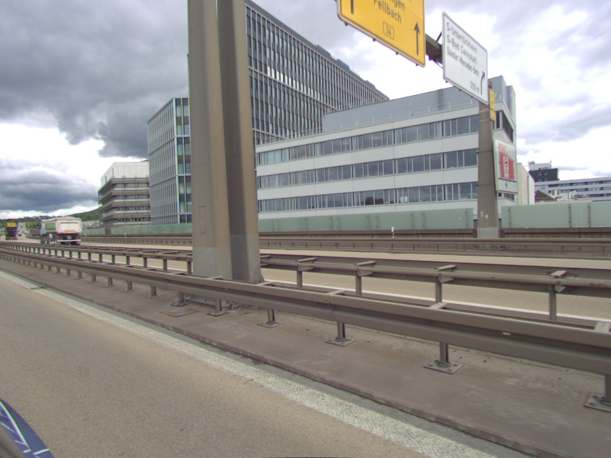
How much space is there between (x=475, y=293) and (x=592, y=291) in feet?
8.90

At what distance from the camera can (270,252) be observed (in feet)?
26.5

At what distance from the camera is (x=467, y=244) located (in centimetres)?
1855

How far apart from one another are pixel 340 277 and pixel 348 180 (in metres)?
42.8

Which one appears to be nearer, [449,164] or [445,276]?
[445,276]

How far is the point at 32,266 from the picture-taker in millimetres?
17366

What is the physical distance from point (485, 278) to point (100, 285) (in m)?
9.43

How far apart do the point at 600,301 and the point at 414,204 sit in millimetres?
41756

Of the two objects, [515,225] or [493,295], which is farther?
[515,225]

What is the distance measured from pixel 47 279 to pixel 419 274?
12058 mm

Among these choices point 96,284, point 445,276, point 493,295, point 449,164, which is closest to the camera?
point 445,276

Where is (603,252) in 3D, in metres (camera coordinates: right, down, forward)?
(11.68, 0.88, 14.68)

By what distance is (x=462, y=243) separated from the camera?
17.7m

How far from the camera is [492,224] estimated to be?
58.4 ft

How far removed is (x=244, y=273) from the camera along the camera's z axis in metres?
7.30

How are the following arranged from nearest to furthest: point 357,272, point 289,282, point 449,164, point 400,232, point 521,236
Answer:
point 357,272
point 289,282
point 521,236
point 400,232
point 449,164

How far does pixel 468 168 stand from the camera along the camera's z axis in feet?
140

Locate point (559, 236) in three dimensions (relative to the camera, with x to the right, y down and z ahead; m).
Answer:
(10.88, 0.32, 16.08)

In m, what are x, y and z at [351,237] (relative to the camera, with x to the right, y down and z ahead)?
(2.91, 0.52, 23.93)

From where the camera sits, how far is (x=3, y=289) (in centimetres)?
1080

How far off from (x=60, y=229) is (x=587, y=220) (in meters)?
47.0

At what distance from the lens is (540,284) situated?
455 centimetres

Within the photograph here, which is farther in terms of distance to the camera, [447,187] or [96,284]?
[447,187]
